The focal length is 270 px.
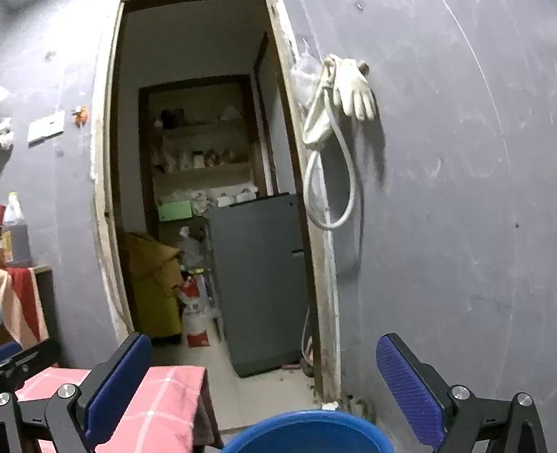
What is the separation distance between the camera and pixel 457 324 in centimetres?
46.6

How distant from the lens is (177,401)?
0.333 m

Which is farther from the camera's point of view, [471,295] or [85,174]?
[85,174]

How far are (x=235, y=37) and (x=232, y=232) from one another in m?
1.497

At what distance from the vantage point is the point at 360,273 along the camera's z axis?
35.17 inches

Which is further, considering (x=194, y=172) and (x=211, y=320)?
(x=194, y=172)

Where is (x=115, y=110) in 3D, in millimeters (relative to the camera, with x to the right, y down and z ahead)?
(-622, -476, 842)

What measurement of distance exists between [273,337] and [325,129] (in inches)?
37.91

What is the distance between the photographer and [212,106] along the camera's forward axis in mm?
2103

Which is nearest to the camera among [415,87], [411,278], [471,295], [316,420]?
[316,420]

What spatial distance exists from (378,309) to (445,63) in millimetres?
728

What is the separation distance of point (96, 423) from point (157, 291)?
1759 mm

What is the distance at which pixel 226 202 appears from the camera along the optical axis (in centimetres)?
204.9

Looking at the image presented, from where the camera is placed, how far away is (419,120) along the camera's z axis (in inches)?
20.80

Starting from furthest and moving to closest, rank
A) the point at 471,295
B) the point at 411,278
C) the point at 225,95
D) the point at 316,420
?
the point at 225,95 > the point at 411,278 > the point at 471,295 > the point at 316,420

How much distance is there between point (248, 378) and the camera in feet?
3.950

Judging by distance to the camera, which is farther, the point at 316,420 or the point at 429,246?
the point at 429,246

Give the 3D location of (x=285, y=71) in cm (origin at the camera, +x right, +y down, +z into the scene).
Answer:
(3.5, -60.8, 92.3)

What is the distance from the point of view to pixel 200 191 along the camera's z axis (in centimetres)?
206.1

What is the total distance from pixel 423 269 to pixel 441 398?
61.0cm

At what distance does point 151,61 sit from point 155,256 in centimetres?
154.2

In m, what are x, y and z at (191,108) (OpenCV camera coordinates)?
(-0.719, -1.030, 2.063)

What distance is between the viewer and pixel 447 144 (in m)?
0.464
